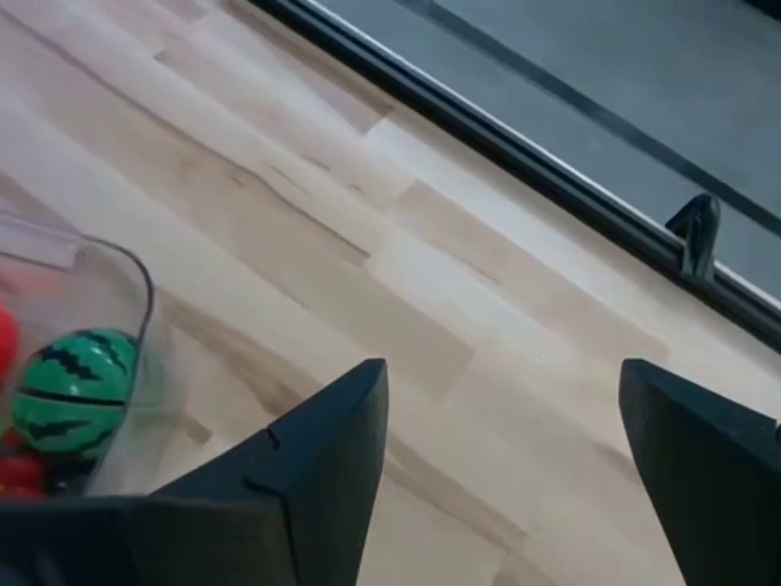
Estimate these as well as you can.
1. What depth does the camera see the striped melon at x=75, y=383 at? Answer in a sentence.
The range from the camera to the striped melon at x=75, y=383 is 23.5 cm.
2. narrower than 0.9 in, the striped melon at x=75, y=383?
no
